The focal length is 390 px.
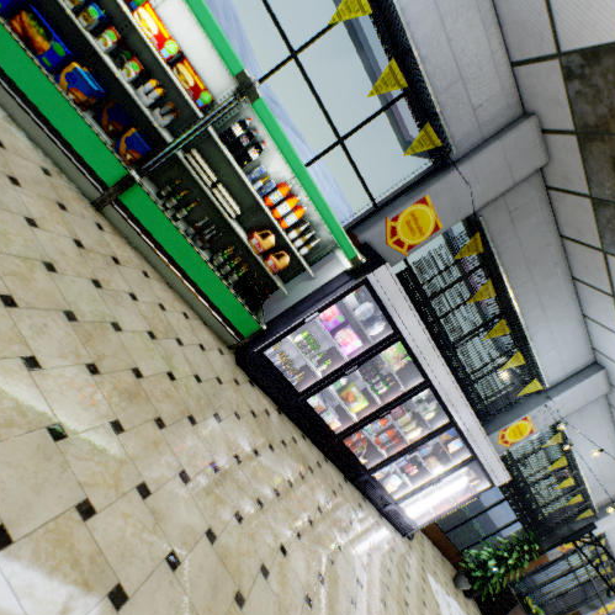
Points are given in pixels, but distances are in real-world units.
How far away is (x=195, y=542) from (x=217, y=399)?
5.39 ft

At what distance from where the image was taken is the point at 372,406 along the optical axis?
6.00 m

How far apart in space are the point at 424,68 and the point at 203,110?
2.76 metres

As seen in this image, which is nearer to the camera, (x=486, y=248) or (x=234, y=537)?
(x=234, y=537)

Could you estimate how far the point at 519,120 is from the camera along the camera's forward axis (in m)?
5.44

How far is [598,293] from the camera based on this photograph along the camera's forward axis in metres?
6.31

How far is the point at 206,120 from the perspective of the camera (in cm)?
471

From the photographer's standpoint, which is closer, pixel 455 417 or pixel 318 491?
pixel 318 491

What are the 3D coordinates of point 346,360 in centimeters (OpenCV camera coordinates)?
(54, 75, 538)

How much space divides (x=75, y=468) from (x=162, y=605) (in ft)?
2.79

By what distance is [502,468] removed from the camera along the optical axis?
268 inches

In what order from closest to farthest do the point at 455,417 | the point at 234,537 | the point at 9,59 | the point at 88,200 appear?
the point at 234,537 < the point at 9,59 < the point at 88,200 < the point at 455,417

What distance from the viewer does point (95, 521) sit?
76.8 inches

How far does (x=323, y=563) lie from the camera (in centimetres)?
380

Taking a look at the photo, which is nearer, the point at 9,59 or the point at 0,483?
the point at 0,483

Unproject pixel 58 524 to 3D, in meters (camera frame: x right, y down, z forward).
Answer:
(-1.16, 1.02, 1.78)

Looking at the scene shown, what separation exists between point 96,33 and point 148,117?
895 mm

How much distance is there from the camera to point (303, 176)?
4350 millimetres

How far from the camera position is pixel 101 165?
4.02m

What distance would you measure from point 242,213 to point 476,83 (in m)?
3.45

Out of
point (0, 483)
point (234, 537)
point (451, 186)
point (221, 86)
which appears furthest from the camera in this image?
point (451, 186)

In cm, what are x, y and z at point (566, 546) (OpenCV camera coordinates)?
(695, 645, 1007)

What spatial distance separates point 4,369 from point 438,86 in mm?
5494
